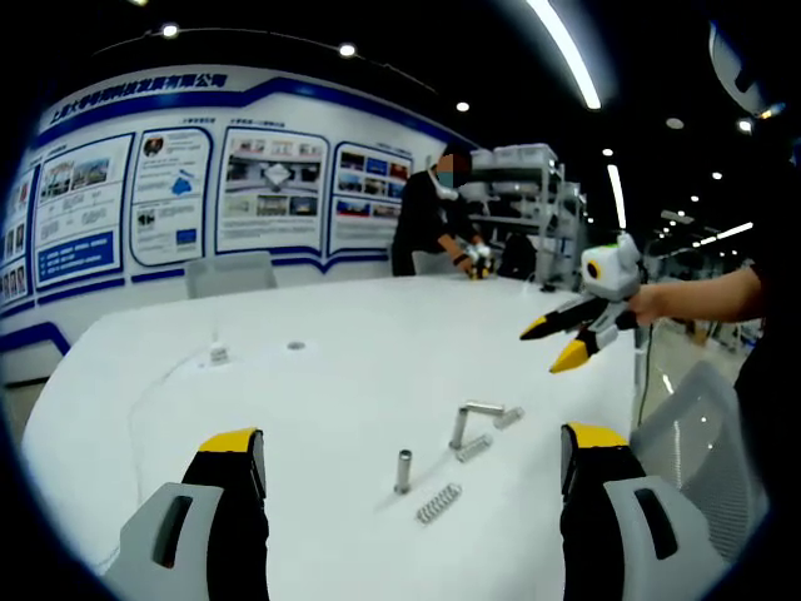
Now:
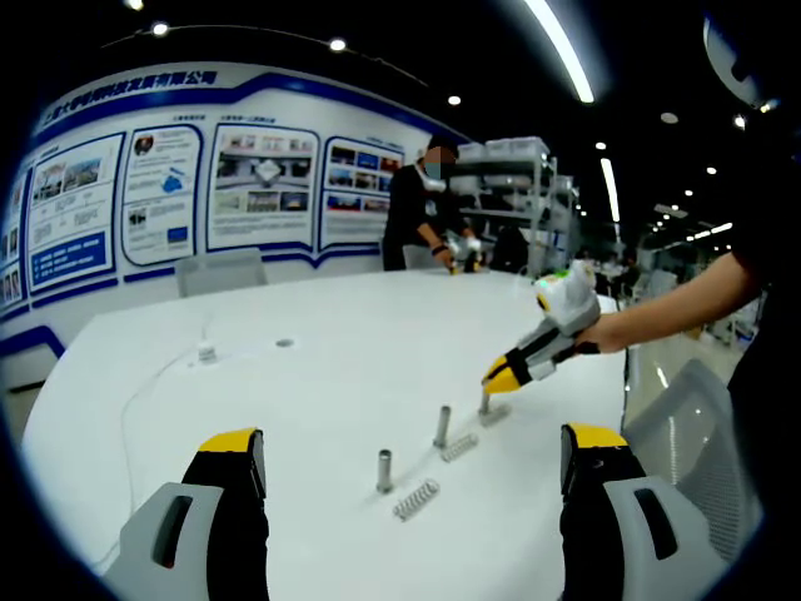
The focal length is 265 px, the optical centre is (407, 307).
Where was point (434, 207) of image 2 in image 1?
[445, 214]
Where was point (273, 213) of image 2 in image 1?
[282, 217]
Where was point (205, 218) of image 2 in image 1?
[215, 221]
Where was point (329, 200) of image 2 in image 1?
[339, 205]
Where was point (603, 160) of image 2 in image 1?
[610, 167]
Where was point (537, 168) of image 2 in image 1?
[545, 175]
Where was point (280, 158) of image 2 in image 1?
[290, 162]
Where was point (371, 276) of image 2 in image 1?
[381, 281]
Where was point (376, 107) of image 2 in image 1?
[385, 112]
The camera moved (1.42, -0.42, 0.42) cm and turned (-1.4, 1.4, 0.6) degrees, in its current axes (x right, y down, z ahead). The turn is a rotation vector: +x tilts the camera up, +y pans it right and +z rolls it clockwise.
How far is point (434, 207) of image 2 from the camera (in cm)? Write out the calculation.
Match in image 1: (445, 214)
Lens distortion: small
With the camera's turn undone = (445, 214) rotated by (1.4, -1.4, -0.6) degrees = (438, 207)
Disparity in x = 438 - 434 = 4 px, too small to triangulate
Depth by eye ≈ 146.4 cm
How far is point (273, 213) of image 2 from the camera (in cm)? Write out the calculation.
Match in image 1: (282, 217)
Lens distortion: too large to triangulate
Depth by eye ≈ 189.6 cm
